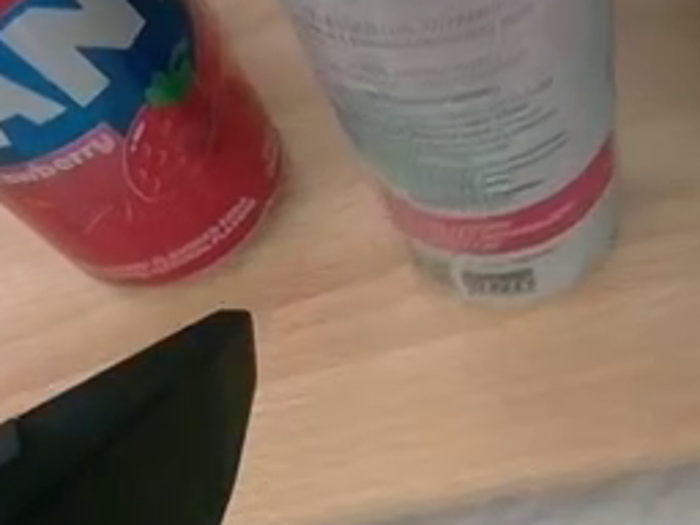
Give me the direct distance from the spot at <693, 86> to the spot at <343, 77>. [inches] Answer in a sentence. The vector from the spot at <693, 86> to the spot at <343, 77> has a length of 5.0 in.
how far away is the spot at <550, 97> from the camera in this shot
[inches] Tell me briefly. The depth of the spot at <550, 97> is 5.6 in.
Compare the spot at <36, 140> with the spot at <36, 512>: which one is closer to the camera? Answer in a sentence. Between the spot at <36, 512> and the spot at <36, 140>, the nearer to the camera turns out to be the spot at <36, 512>.
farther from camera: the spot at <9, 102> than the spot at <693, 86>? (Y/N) N
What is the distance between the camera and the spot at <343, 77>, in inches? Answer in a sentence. From the viewpoint of this photo, the spot at <343, 77> is 5.5 in away.
